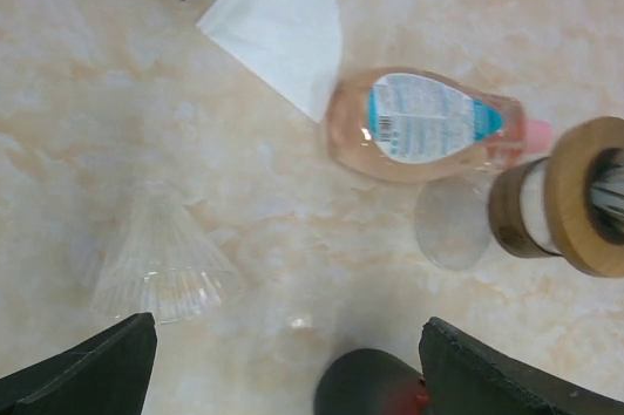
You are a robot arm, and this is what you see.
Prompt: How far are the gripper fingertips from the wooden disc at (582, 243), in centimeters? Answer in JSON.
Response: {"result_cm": 21.6}

